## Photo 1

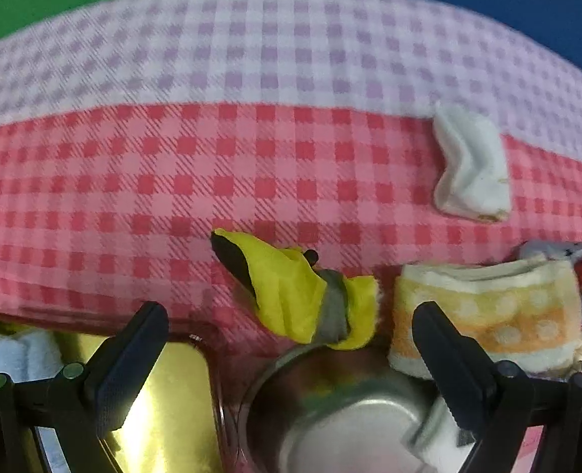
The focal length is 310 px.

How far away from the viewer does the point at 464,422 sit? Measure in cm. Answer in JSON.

{"value_cm": 6.5}

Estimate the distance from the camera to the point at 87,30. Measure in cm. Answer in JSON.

{"value_cm": 19.1}

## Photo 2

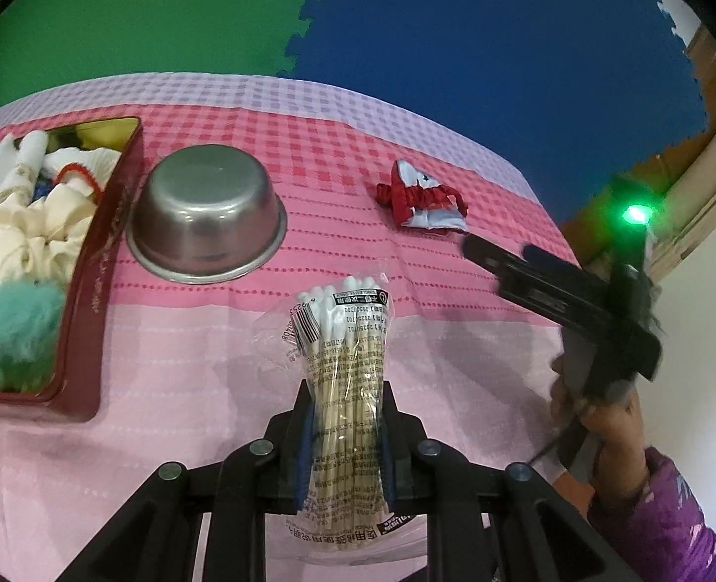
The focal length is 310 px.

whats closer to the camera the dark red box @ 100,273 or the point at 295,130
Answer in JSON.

{"value": "dark red box @ 100,273"}

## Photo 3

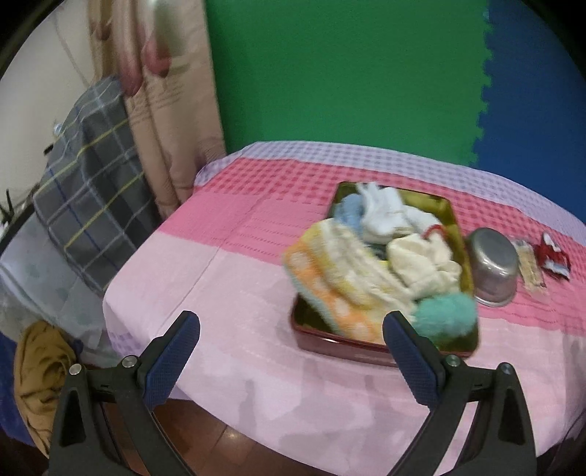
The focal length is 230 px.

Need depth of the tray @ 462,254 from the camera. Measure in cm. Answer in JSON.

{"value_cm": 20.7}

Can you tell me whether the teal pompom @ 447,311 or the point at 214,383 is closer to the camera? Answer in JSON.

{"value": "teal pompom @ 447,311"}

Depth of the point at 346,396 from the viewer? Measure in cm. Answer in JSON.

{"value_cm": 16.7}

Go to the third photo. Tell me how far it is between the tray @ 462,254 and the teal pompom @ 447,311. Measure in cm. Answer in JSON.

{"value_cm": 10.6}

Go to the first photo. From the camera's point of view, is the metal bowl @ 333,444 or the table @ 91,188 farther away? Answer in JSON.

{"value": "table"}

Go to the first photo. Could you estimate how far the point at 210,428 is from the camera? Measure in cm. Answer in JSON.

{"value_cm": 12.2}

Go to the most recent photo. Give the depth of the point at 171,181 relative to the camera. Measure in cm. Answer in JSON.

{"value_cm": 54.7}

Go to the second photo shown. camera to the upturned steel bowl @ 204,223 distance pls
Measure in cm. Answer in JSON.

{"value_cm": 16.7}

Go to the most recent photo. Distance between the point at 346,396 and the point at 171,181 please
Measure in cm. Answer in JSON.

{"value_cm": 62.9}

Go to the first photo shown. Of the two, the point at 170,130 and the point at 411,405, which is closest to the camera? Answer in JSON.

{"value": "point at 411,405"}

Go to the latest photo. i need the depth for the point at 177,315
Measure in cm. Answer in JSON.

{"value_cm": 24.6}

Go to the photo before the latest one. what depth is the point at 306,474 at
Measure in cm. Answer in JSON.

{"value_cm": 7.3}

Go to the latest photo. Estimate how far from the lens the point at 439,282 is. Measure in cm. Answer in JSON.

{"value_cm": 18.3}

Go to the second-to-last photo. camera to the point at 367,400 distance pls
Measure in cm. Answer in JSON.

{"value_cm": 10.5}

